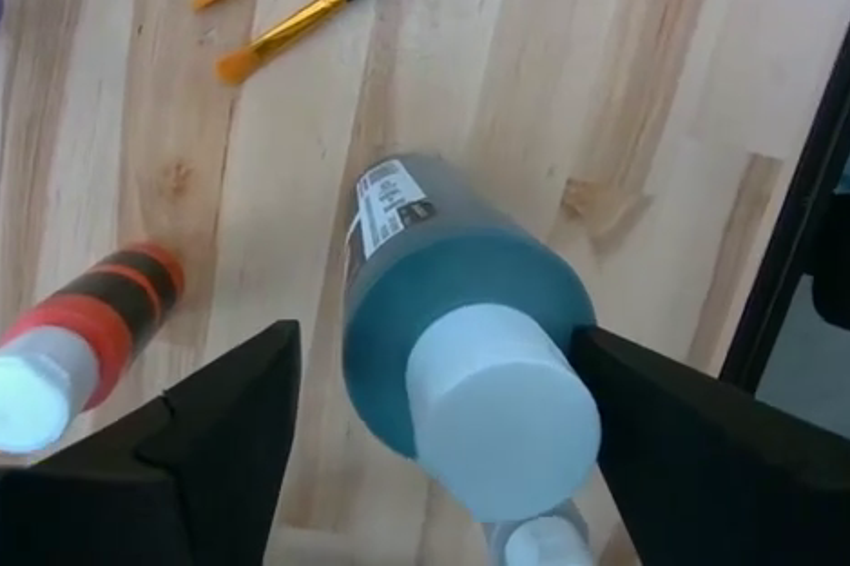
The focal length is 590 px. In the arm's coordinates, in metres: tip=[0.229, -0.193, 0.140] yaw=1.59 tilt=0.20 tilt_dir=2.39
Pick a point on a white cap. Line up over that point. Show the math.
White cap: at (473, 389)
Spot straight below the gripper: (438, 347)
Gap right in the picture ≈ -0.002 m
Gap up in the picture ≈ 0.006 m (measured parallel to the ground, though from here the point appears below the landing spot)
Picture right, in the arm's axes = (cos(yaw), sin(yaw)) = (cos(1.59), sin(1.59)) = (-0.019, 1.000)
Picture up, in the arm's axes = (-sin(yaw), cos(yaw)) = (-1.000, -0.019)
Move = gap right × picture right + gap up × picture up = -0.002 × (-0.019, 1.000) + 0.006 × (-1.000, -0.019) = (-0.006, -0.002) m
New position = tip + move = (0.229, -0.193) + (-0.006, -0.002) = (0.223, -0.195) m
Length of the move = √((-0.006)² + (-0.002)²) = 0.006 m
Lined up to begin with (within 0.02 m)? 0.006 < 0.02, so yes
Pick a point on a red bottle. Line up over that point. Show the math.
Red bottle: at (71, 349)
Spot straight below the gripper: (438, 347)
Gap right in the picture ≈ -0.087 m
Gap up in the picture ≈ -0.017 m
Picture right, in the arm's axes = (cos(yaw), sin(yaw)) = (cos(1.59), sin(1.59)) = (-0.019, 1.000)
Picture up, in the arm's axes = (-sin(yaw), cos(yaw)) = (-1.000, -0.019)
Move = gap right × picture right + gap up × picture up = -0.087 × (-0.019, 1.000) + (-0.017) × (-1.000, -0.019) = (0.019, -0.087) m
New position = tip + move = (0.229, -0.193) + (0.019, -0.087) = (0.248, -0.280) m
Length of the move = √(0.019² + (-0.087)²) = 0.089 m
Lined up to begin with (within 0.02 m)? 0.089 ≥ 0.02, so no
